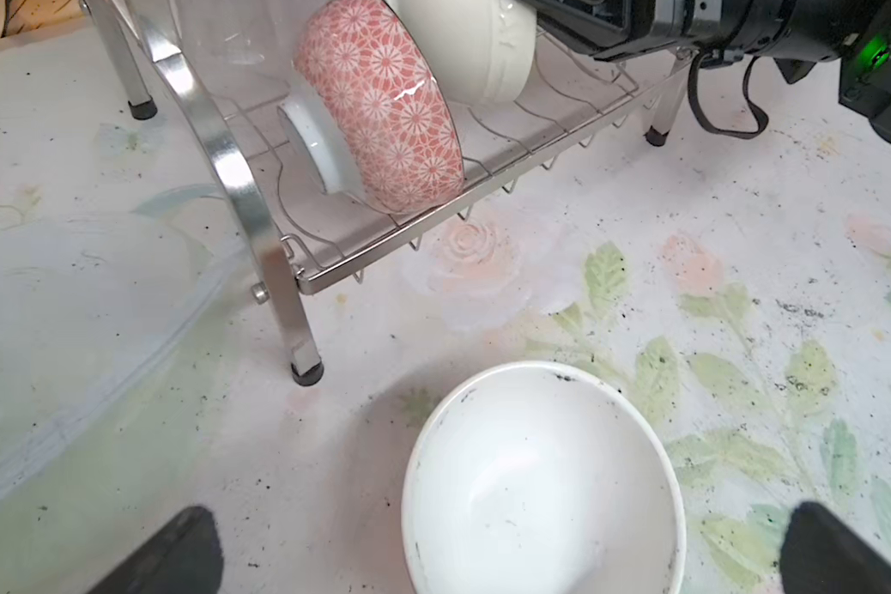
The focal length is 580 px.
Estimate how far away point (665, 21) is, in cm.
24.7
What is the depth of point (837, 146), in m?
0.50
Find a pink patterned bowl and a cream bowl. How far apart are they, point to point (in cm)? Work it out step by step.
Pink patterned bowl: pixel (362, 64), depth ≈ 25.2 cm
Cream bowl: pixel (545, 515), depth ≈ 28.8 cm
Offset across the image ≈ 21.7 cm
Depth offset = 28.8 - 25.2 = 3.6 cm
Total distance = √(offset across the image² + depth offset²) = √(21.7² + 3.6²) = 22.0 cm
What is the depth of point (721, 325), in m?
0.37
